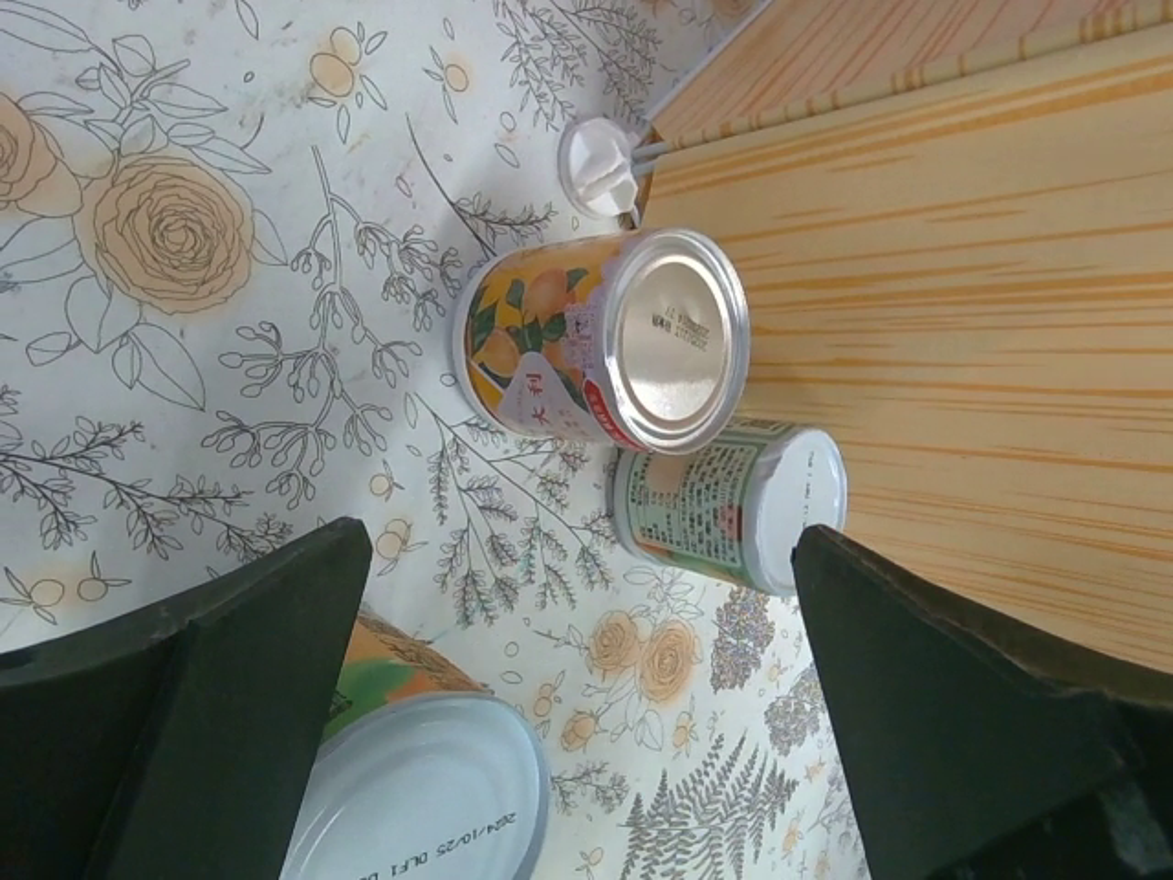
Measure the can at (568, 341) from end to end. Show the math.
Actual size ≈ 9.4 cm
Edges: (453, 341), (748, 341)
Apparent size = 748 − 453 = 295 px
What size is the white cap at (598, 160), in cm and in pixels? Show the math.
Actual size ≈ 3.4 cm
Edges: (598, 118), (598, 217)
Apparent size = 217 − 118 = 99 px
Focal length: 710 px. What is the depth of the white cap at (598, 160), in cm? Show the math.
Distance = focal length × actual size ÷ apparent size = 710 × 3.4 ÷ 99 = 24.4 cm
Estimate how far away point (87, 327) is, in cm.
16.8
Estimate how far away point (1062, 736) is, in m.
0.064
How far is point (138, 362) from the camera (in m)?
0.177
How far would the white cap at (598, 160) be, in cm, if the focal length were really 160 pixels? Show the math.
Distance = focal length × actual size ÷ apparent size = 160 × 3.4 ÷ 99 = 5.5 cm
